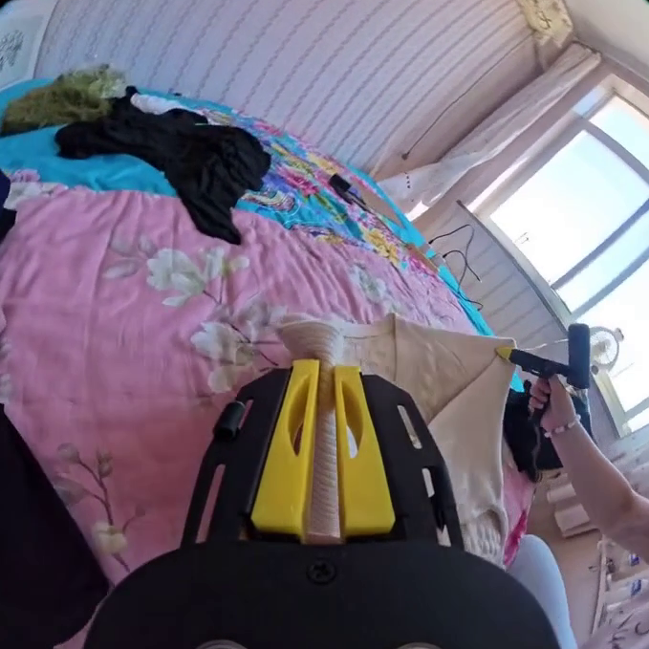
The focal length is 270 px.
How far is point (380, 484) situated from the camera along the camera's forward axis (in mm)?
64

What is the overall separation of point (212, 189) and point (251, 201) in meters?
0.106

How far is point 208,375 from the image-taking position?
0.940ft

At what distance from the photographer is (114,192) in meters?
0.368

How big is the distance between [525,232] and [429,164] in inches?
34.52

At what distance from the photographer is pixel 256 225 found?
534 millimetres

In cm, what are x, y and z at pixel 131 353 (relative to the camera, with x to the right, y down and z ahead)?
(-20.4, 2.4, 24.1)

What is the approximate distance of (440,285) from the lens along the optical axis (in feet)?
3.639

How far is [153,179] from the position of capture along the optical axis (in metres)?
0.451

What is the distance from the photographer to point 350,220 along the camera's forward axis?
2.884ft

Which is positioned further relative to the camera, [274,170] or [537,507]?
[537,507]

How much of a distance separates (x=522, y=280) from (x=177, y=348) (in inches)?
77.29

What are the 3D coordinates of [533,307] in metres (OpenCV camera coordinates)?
(1.359, -0.154, 1.445)

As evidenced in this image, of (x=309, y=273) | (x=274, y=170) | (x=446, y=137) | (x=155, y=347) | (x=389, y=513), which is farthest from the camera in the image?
(x=446, y=137)

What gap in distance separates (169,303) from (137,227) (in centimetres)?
16.4

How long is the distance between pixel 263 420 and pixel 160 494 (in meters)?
0.192

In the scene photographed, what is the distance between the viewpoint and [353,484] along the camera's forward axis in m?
0.065

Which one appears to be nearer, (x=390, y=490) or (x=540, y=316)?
(x=390, y=490)

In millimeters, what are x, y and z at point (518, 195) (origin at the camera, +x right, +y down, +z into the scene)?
(1485, -1058, 1658)

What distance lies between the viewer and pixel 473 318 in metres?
1.111

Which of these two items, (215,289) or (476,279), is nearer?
(215,289)

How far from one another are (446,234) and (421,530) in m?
2.233

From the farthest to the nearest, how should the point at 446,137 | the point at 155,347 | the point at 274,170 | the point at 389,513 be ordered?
the point at 446,137, the point at 274,170, the point at 155,347, the point at 389,513
